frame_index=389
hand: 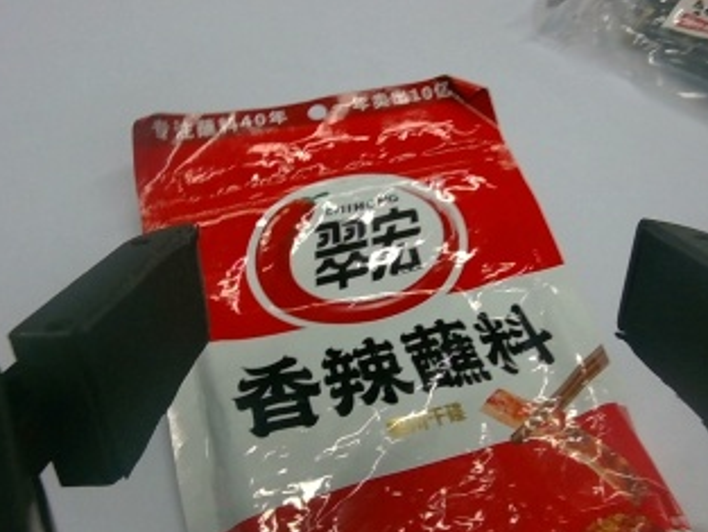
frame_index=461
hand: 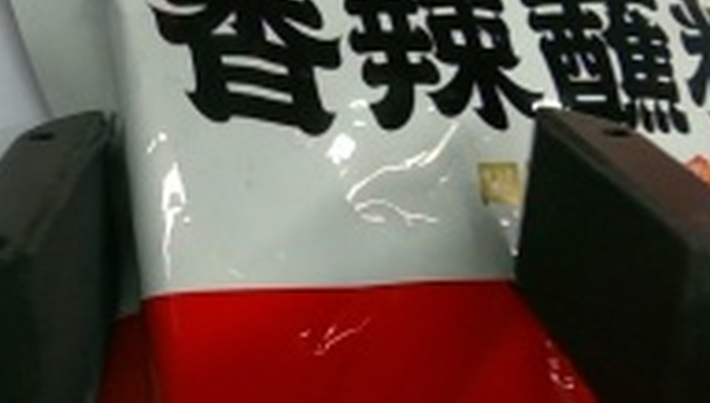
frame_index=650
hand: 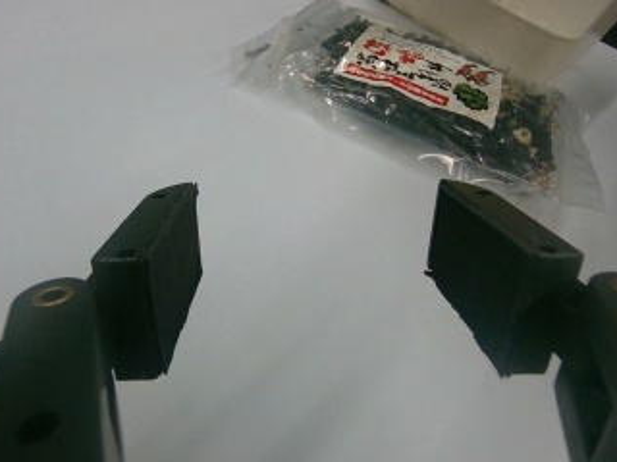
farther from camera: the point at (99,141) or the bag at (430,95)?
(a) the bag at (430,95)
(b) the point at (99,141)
(a) the bag at (430,95)
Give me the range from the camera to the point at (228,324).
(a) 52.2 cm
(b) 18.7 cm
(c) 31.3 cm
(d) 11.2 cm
(b) 18.7 cm
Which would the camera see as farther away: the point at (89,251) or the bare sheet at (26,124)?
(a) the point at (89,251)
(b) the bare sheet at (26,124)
(b) the bare sheet at (26,124)
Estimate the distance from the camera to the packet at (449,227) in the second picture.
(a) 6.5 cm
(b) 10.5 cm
(b) 10.5 cm
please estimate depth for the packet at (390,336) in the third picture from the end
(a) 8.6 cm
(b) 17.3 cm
(b) 17.3 cm
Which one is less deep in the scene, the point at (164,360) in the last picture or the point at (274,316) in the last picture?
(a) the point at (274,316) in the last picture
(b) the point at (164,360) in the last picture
(b) the point at (164,360) in the last picture
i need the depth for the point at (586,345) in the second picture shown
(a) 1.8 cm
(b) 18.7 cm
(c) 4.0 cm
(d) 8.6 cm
(d) 8.6 cm
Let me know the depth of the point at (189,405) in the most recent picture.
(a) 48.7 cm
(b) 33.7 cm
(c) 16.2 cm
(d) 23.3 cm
(c) 16.2 cm
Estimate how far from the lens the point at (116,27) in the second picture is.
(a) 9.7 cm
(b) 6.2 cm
(a) 9.7 cm
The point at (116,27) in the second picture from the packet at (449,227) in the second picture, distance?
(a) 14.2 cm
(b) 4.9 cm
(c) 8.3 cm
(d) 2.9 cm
(b) 4.9 cm
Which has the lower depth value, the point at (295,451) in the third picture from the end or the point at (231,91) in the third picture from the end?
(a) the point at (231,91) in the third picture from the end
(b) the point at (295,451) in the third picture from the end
(b) the point at (295,451) in the third picture from the end
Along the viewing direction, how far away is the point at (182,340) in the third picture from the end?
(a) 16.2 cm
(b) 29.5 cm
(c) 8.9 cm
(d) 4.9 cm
(c) 8.9 cm
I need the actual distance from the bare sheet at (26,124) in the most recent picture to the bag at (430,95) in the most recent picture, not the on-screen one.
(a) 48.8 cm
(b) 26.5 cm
(b) 26.5 cm
